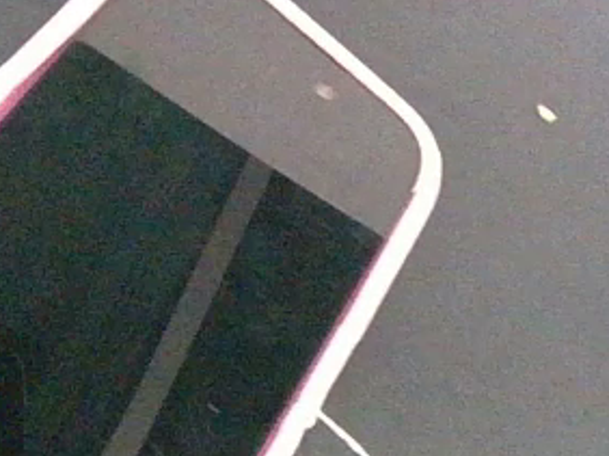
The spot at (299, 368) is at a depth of 0.156 m.
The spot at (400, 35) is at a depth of 0.190 m.
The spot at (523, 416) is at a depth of 0.184 m.
